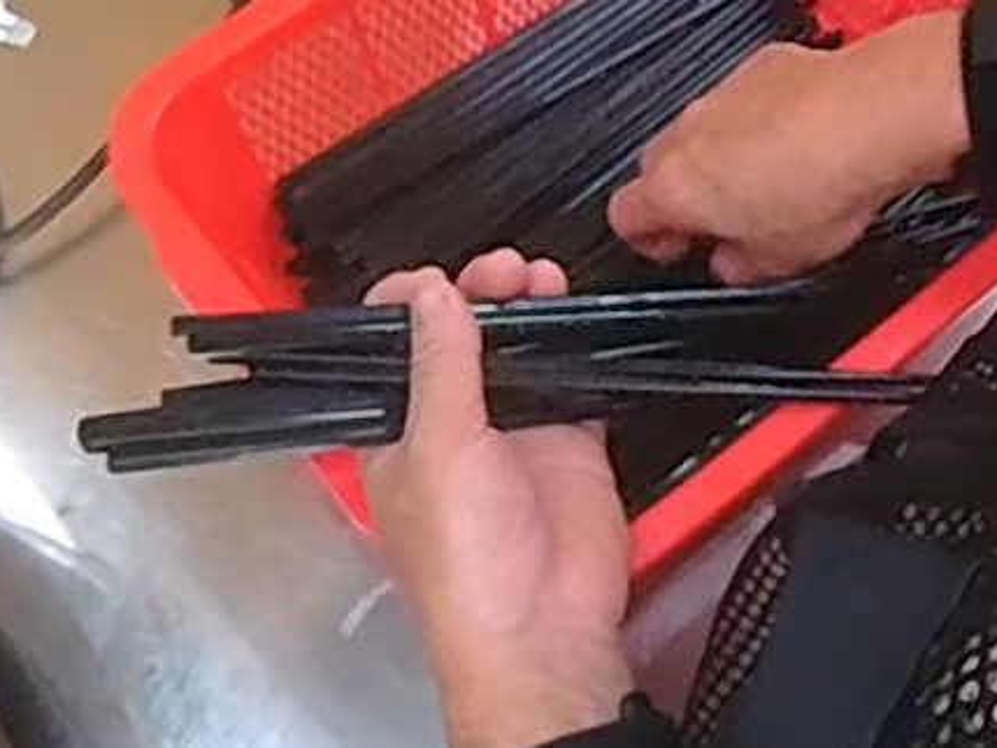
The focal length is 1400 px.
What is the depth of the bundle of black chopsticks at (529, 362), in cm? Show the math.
Edges: (87, 452), (923, 378)
Real span ≈ 26.9 cm
Span in pixels = sqrt((923 - 87)^2 + (452 - 378)^2) = 839 px
Depth = focal length * real span / span in pixels = 1400 * 26.9 / 839 = 44.9 cm
